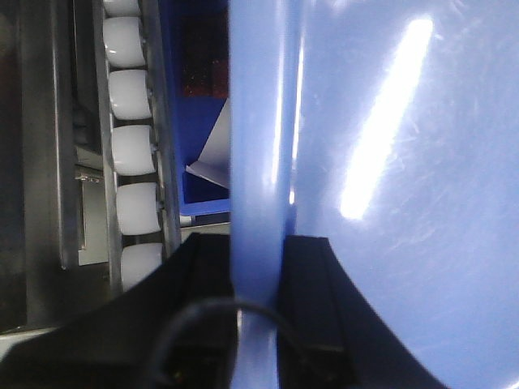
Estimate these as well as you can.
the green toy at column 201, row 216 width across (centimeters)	no green toy in this image
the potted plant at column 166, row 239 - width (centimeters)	not in view
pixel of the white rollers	column 131, row 149
